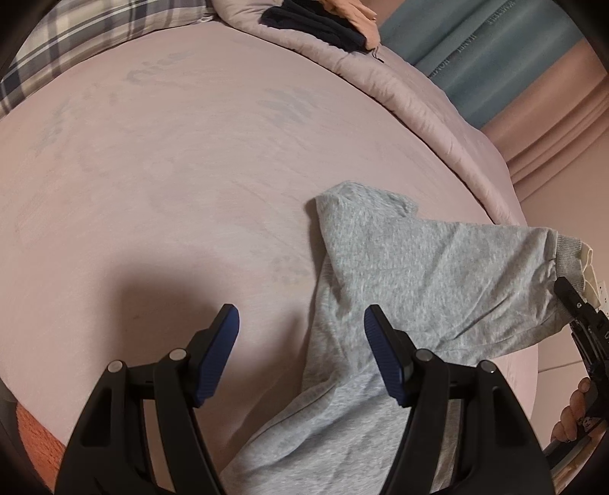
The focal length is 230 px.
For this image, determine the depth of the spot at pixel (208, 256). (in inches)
6.6 inches
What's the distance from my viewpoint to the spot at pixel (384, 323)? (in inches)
3.7 inches
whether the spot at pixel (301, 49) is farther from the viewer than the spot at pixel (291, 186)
yep
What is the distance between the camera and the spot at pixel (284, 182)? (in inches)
9.2 inches
